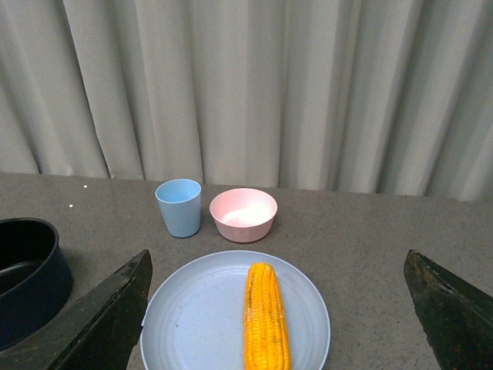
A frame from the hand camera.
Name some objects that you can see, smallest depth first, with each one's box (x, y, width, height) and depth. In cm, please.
1. yellow corn cob: [243, 262, 48, 108], 32.2 cm
2. black pot: [0, 218, 73, 133], 36.4 cm
3. light blue plate: [140, 251, 190, 119], 39.3 cm
4. blue cup: [155, 179, 46, 58], 56.4 cm
5. gray curtain: [0, 0, 493, 200], 57.4 cm
6. pink bowl: [210, 188, 67, 55], 59.8 cm

